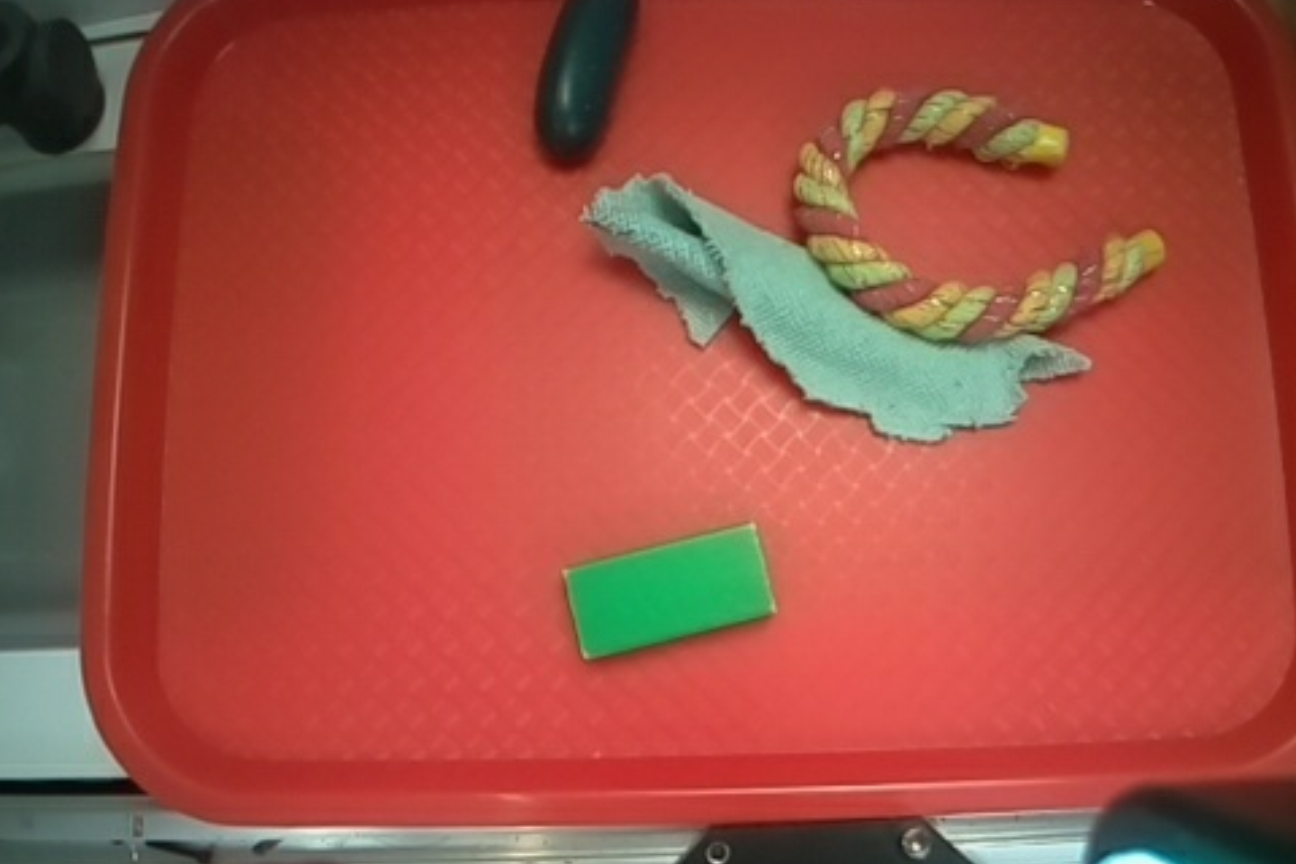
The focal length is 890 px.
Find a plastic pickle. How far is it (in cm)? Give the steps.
Position in the image: (584, 60)
Endpoints: (547, 55), (622, 77)
Apparent size = √((622 - 547)² + (77 - 55)²) = 78 px
Actual size ≈ 2.4 cm
Distance from the camera = focal length × actual size / apparent size = 890 × 2.4 / 78 = 27.4 cm
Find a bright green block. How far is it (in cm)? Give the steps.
Position in the image: (665, 595)
Endpoints: (571, 616), (767, 569)
Apparent size = √((767 - 571)² + (616 - 569)²) = 202 px
Actual size ≈ 6.1 cm
Distance from the camera = focal length × actual size / apparent size = 890 × 6.1 / 202 = 26.9 cm
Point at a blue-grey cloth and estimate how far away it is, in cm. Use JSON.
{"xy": [824, 306], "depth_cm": 26.3}
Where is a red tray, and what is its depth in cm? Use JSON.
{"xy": [365, 495], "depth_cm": 27.4}
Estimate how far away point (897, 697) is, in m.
0.273
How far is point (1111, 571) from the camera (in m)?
0.277
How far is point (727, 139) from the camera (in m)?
0.284
